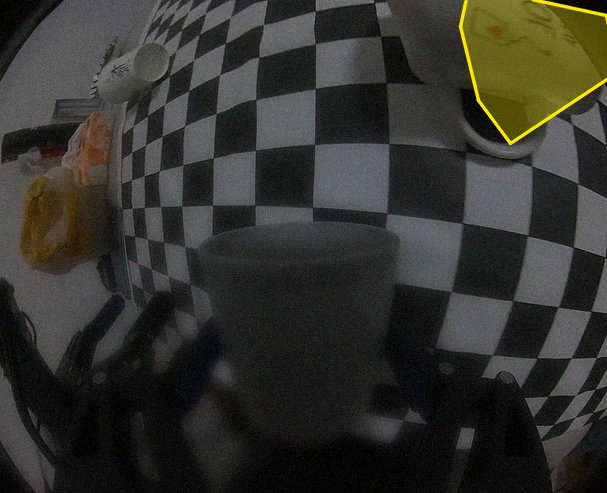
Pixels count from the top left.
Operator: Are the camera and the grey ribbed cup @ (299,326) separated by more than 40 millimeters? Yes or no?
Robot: Yes.
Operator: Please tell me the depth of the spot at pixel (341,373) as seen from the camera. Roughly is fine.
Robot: I'd estimate 79 millimeters.
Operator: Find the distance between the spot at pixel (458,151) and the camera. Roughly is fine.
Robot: 93 millimeters, roughly.
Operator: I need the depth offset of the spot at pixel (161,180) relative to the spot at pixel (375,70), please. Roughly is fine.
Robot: 106 millimeters behind.
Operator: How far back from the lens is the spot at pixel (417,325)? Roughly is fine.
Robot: It's 125 millimeters away.
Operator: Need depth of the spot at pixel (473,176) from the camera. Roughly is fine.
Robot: 93 millimeters.
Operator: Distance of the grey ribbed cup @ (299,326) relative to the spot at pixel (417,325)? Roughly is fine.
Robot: Approximately 93 millimeters.
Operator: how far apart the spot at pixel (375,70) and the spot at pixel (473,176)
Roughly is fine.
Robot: The distance is about 82 millimeters.
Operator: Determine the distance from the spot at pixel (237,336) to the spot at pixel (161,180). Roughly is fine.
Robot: The distance is about 212 millimeters.
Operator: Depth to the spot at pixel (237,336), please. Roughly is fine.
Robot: Roughly 76 millimeters.
